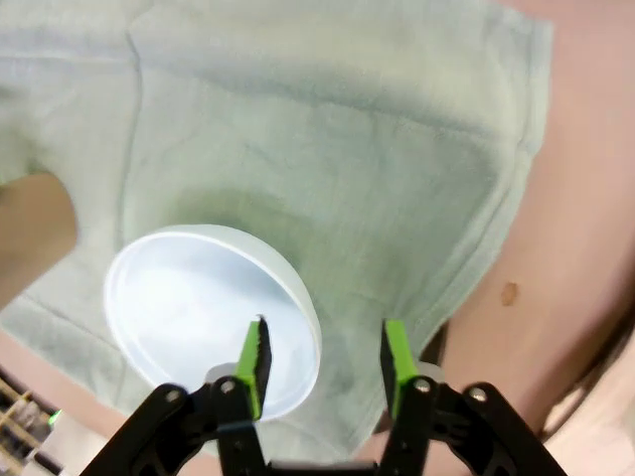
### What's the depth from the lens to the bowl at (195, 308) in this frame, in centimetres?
About 17.9 centimetres.

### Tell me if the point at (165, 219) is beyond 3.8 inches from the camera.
yes

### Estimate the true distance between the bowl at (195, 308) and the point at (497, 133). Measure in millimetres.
Straight line: 166 millimetres.

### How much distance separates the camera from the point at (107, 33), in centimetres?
Roughly 15.1 centimetres from the viewpoint.

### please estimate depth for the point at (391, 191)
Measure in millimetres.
Maybe 168 millimetres.

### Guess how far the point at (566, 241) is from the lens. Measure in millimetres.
About 171 millimetres.

